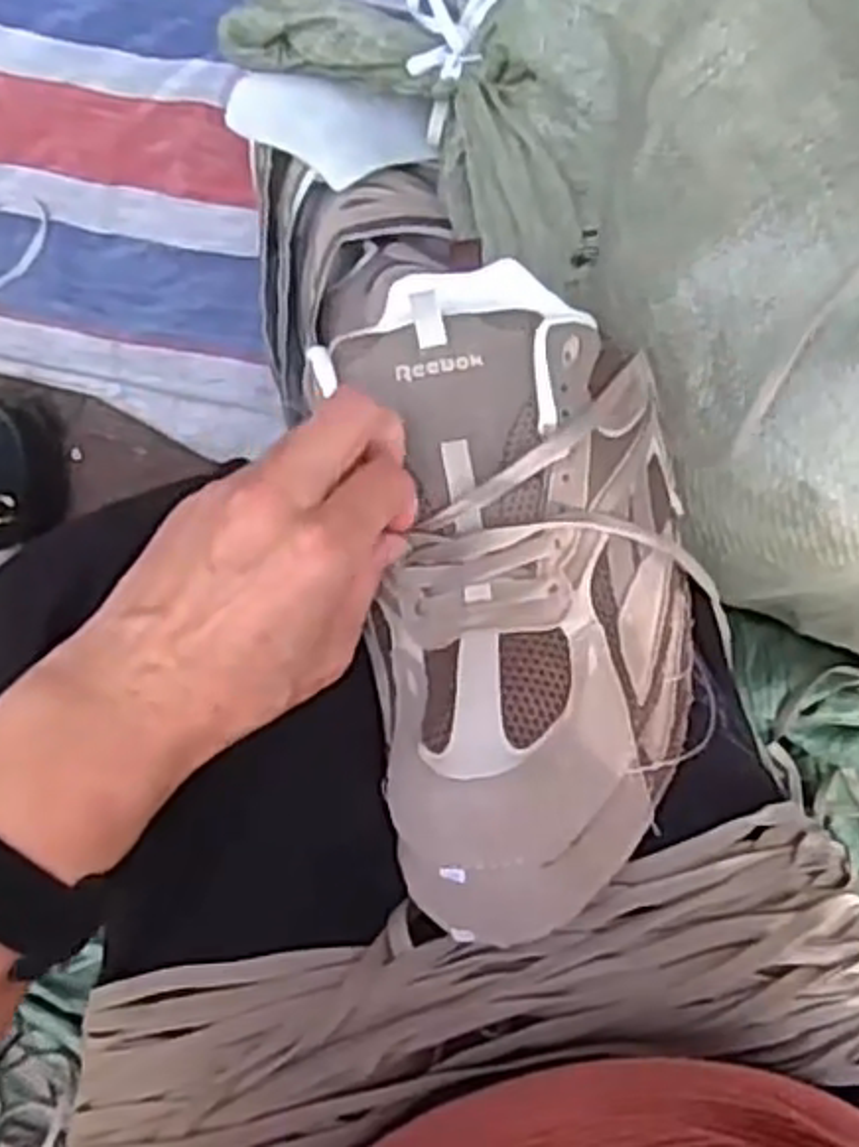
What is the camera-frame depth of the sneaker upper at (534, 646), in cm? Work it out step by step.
Opposite edges: (420, 273), (542, 938)
True size parallel to the image plane ≈ 26.2 cm
Size in the image = sqrt((542 - 420)^2 + (938 - 273)^2) = 676 px
Focal length ≈ 1120 px
Depth = focal length * true size / size in the image = 1120 * 26.2 / 676 = 43.4 cm
